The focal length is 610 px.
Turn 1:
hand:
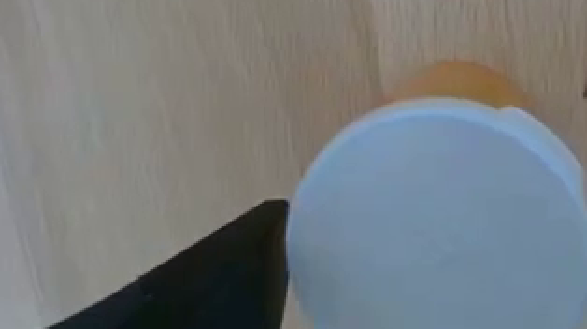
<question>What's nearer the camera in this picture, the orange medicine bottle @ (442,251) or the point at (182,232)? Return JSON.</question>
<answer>{"answer": "orange medicine bottle @ (442,251)"}</answer>
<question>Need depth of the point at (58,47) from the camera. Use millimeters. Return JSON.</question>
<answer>{"answer_mm": 175}</answer>
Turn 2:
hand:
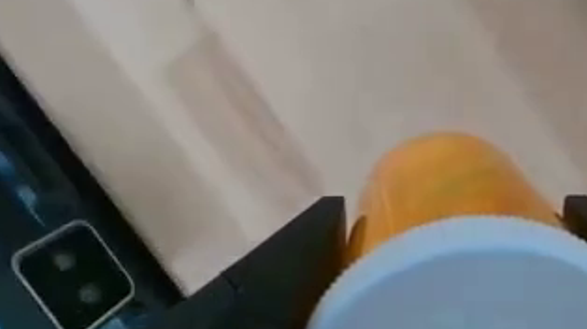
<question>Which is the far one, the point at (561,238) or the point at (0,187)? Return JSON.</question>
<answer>{"answer": "point at (0,187)"}</answer>
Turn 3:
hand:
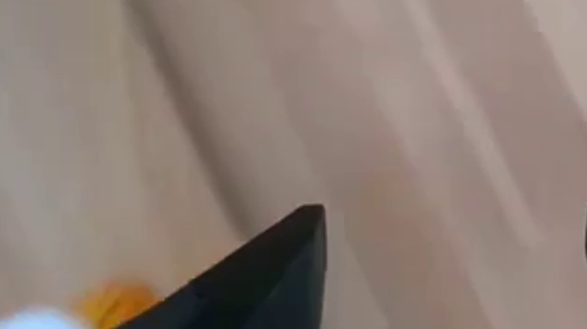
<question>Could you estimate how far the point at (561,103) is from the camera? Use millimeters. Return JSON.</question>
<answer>{"answer_mm": 304}</answer>
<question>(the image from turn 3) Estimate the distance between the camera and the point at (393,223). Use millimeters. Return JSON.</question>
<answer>{"answer_mm": 325}</answer>
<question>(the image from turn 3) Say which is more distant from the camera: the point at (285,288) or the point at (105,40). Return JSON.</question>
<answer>{"answer": "point at (105,40)"}</answer>
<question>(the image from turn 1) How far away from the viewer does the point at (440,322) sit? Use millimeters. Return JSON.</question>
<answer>{"answer_mm": 87}</answer>
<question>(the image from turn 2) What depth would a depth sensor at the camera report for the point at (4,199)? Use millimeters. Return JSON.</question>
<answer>{"answer_mm": 292}</answer>
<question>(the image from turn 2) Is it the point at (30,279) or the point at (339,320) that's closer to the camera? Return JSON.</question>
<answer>{"answer": "point at (339,320)"}</answer>
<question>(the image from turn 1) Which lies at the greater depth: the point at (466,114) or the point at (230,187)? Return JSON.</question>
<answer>{"answer": "point at (230,187)"}</answer>
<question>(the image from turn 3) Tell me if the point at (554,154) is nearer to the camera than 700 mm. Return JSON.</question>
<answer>{"answer": true}</answer>
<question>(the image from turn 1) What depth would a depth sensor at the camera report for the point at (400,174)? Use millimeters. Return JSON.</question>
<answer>{"answer_mm": 83}</answer>
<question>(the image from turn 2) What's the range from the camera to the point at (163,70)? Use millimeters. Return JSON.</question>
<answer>{"answer_mm": 283}</answer>
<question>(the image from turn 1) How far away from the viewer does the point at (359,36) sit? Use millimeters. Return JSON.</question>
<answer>{"answer_mm": 148}</answer>
